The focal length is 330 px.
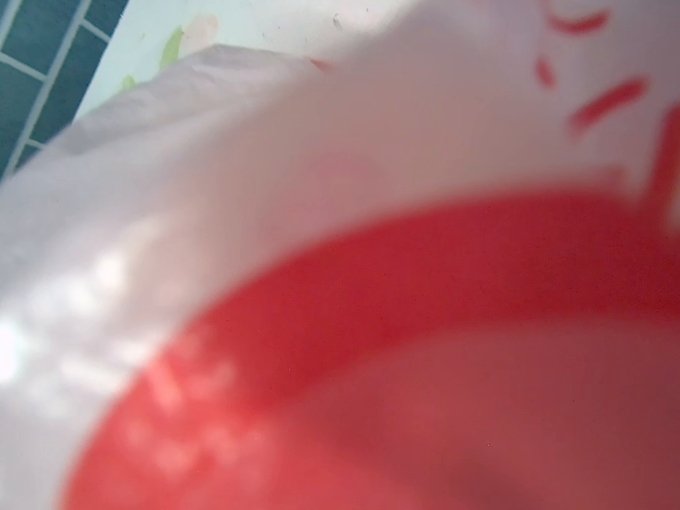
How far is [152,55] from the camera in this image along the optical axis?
27.2cm

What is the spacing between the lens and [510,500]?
8.6 centimetres

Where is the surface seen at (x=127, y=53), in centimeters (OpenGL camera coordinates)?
(-17.9, 15.8, -28.8)

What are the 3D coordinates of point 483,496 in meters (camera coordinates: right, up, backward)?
(0.031, -0.049, -0.070)

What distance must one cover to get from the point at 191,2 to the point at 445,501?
0.329m

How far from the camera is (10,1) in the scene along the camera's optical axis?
290 mm

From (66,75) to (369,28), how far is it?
0.330 metres

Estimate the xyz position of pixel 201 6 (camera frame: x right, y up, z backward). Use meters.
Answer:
(-0.103, 0.173, -0.255)

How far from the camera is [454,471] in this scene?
8.8cm

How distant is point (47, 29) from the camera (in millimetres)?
314

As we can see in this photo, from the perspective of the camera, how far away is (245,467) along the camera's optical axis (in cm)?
9.9

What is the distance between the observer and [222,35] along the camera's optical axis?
0.240 meters

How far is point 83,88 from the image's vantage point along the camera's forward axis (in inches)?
13.94

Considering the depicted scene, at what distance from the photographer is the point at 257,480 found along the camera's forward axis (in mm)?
96
